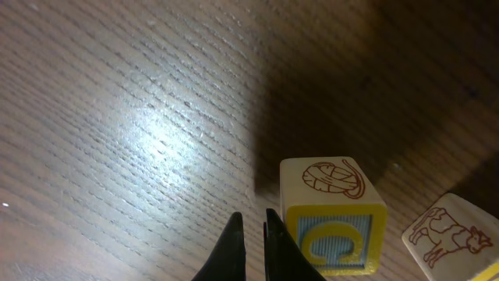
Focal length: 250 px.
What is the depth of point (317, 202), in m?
0.077
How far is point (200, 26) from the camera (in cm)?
8.6
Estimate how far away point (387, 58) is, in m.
0.086
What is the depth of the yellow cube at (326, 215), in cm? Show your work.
Real size ≈ 3.1 cm
Endpoints: (282, 217), (386, 214)
Apparent size = sqrt((386 - 282)^2 + (217 - 214)^2) = 104 px
Depth = focal length * real size / apparent size = 250 * 3.1 / 104 = 7.5 cm
